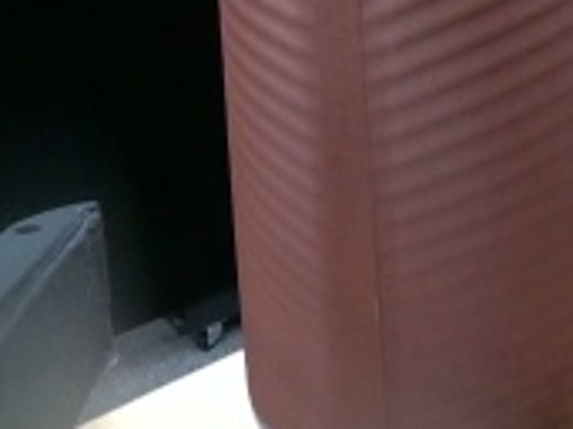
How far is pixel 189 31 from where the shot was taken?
135.9cm

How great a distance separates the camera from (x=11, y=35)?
1208mm

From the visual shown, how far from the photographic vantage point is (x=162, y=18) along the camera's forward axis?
132.3 cm

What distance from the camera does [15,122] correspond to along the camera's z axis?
1255 millimetres

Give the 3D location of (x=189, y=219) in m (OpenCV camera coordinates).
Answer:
(-0.194, 0.010, 1.483)

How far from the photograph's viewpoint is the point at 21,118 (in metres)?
1.260

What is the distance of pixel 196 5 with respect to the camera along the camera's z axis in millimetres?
1346

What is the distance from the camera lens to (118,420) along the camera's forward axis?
58.0 cm

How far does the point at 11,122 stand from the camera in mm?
1253

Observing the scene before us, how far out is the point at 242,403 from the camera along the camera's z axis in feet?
1.892
